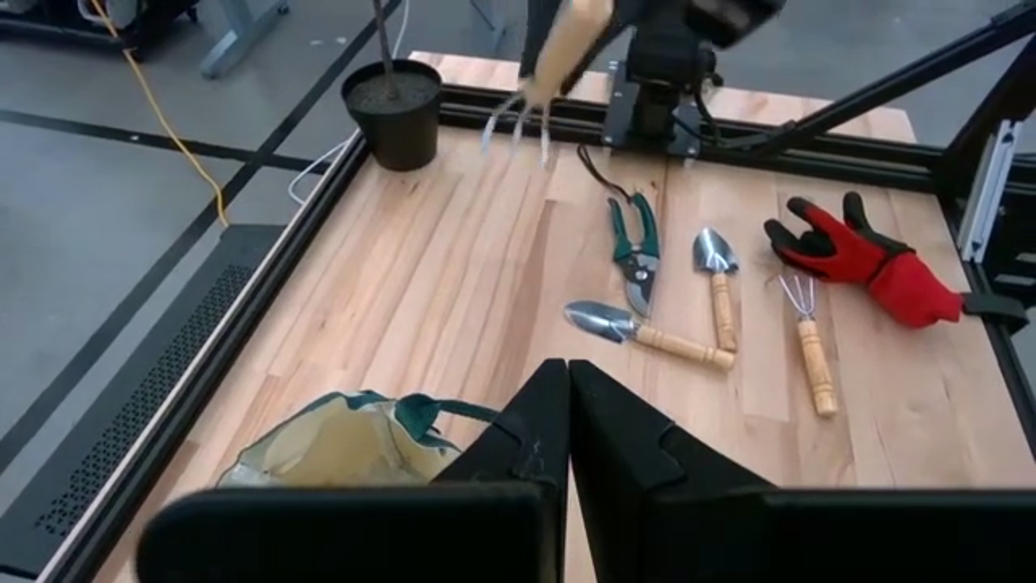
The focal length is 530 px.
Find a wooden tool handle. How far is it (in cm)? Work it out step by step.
Position in the image: (706, 355)
Edges: (637, 332), (734, 363)
Apparent size = sqrt((734 - 637)^2 + (363 - 332)^2) = 102 px
Actual size: about 9.3 cm
Depth = focal length * actual size / apparent size = 530 * 9.3 / 102 = 48.3 cm
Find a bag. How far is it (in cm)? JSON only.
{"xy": [361, 439], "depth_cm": 34.6}
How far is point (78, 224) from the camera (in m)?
1.81
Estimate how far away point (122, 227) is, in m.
1.80
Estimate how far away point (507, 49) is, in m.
2.53
